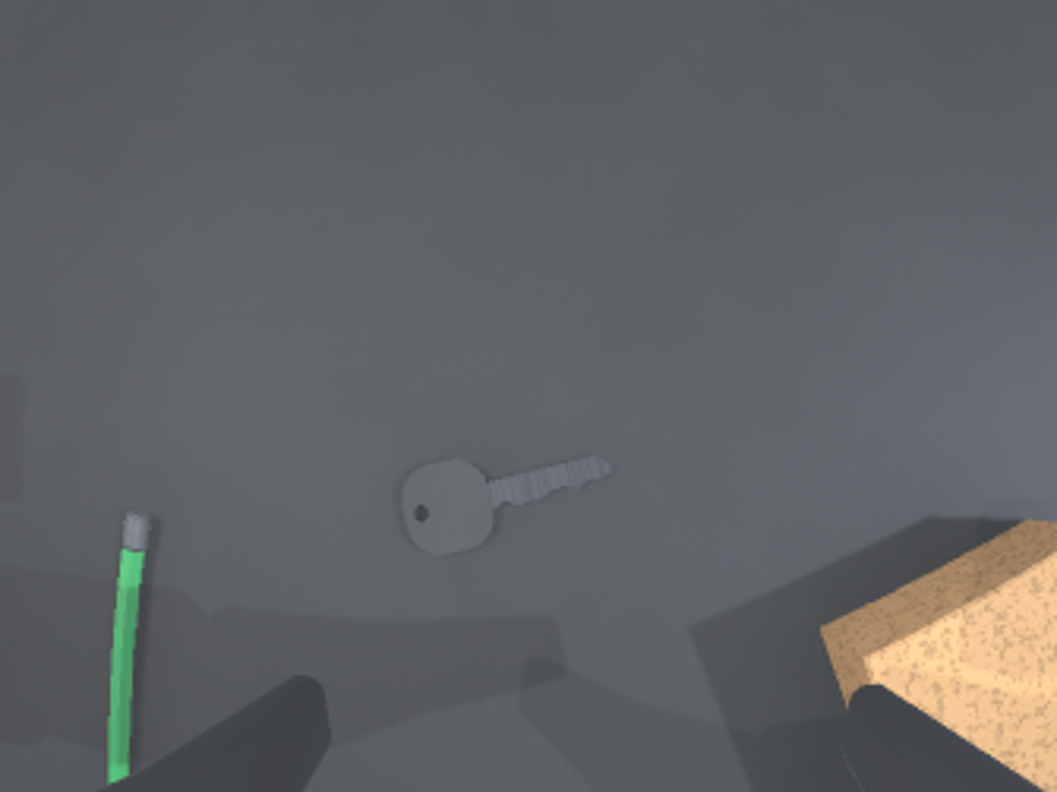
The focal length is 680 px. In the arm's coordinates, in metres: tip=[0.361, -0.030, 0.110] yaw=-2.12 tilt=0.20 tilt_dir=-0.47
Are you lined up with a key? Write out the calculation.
Key: at (474, 500)
Going straight down, the gripper lands at: (591, 650)
Gap right in the image ≈ -0.028 m
Gap up in the image ≈ 0.037 m
Image right, in the arm's axes = (cos(yaw), sin(yaw)) = (cos(-2.12), sin(-2.12)) = (-0.522, -0.853)
Image up, in the arm's axes = (-sin(yaw), cos(yaw)) = (0.853, -0.522)
Move = gap right × image right + gap up × image up = -0.028 × (-0.522, -0.853) + 0.037 × (0.853, -0.522) = (0.046, 0.005) m
New position = tip + move = (0.361, -0.030) + (0.046, 0.005) = (0.407, -0.025) m
Length of the move = √(0.046² + 0.005²) = 0.046 m
Lined up (within 0.02 m)? 0.046 ≥ 0.02, so no
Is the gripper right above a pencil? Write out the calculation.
Pencil: at (124, 638)
Going straight down, the gripper lands at: (591, 650)
Gap right in the image ≈ -0.134 m
Gap up in the image ≈ -0.007 m
Image right, in the arm's axes = (cos(yaw), sin(yaw)) = (cos(-2.12), sin(-2.12)) = (-0.522, -0.853)
Image up, in the arm's axes = (-sin(yaw), cos(yaw)) = (0.853, -0.522)
Move = gap right × image right + gap up × image up = -0.134 × (-0.522, -0.853) + (-0.007) × (0.853, -0.522) = (0.064, 0.118) m
New position = tip + move = (0.361, -0.030) + (0.064, 0.118) = (0.425, 0.088) m
Length of the move = √(0.064² + 0.118²) = 0.134 m
Lined up (within 0.02 m)? 0.134 ≥ 0.02, so no
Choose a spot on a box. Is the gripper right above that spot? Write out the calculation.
Box: at (1011, 661)
Going straight down, the gripper lands at: (591, 650)
Gap right in the image ≈ 0.096 m
Gap up in the image ≈ 0.002 m
Image right, in the arm's axes = (cos(yaw), sin(yaw)) = (cos(-2.12), sin(-2.12)) = (-0.522, -0.853)
Image up, in the arm's axes = (-sin(yaw), cos(yaw)) = (0.853, -0.522)
Move = gap right × image right + gap up × image up = 0.096 × (-0.522, -0.853) + 0.002 × (0.853, -0.522) = (-0.048, -0.083) m
New position = tip + move = (0.361, -0.030) + (-0.048, -0.083) = (0.313, -0.113) m
Length of the move = √((-0.048)² + (-0.083)²) = 0.096 m
Lined up (within 0.02 m)? 0.096 ≥ 0.02, so no
